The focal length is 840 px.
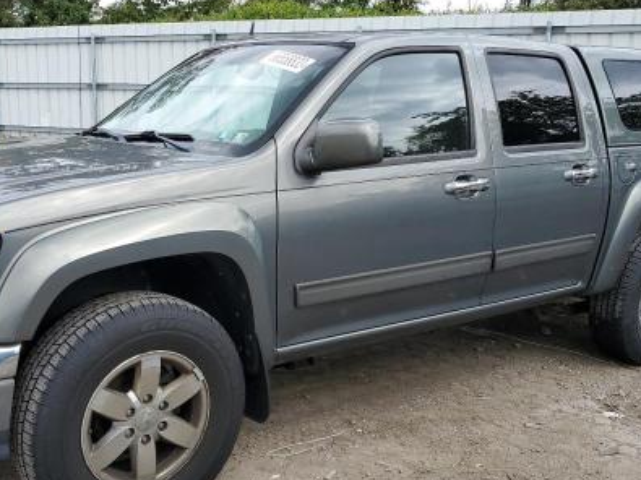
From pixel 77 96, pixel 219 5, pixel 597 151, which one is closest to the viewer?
pixel 597 151

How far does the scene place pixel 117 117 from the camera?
422cm

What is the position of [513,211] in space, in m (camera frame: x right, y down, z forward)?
(0.92, -0.13, 4.03)

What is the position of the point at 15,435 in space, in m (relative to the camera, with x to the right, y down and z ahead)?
(-1.00, 0.64, 2.69)

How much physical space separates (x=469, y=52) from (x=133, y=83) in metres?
11.2

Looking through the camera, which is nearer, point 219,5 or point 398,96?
point 398,96

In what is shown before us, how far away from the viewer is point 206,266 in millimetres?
3224

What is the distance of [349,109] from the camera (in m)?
3.53

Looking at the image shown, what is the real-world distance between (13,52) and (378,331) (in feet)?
47.2

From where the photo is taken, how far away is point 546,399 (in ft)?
14.4

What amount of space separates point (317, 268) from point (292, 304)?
0.17 m

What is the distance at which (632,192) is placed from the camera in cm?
462

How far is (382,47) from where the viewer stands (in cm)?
368

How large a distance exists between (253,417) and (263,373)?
215 millimetres

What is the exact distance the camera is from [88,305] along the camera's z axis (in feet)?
9.35

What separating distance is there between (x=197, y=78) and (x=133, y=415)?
6.02 feet

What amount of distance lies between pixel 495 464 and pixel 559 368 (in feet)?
4.64

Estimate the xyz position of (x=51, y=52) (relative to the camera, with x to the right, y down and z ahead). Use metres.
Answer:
(-4.92, -3.42, 15.39)

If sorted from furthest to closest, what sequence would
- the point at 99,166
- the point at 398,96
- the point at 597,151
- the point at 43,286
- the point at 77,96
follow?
the point at 77,96
the point at 597,151
the point at 398,96
the point at 99,166
the point at 43,286

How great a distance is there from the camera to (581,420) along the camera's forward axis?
411 centimetres

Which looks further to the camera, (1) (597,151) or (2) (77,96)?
(2) (77,96)

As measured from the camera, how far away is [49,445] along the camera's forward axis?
2646 mm
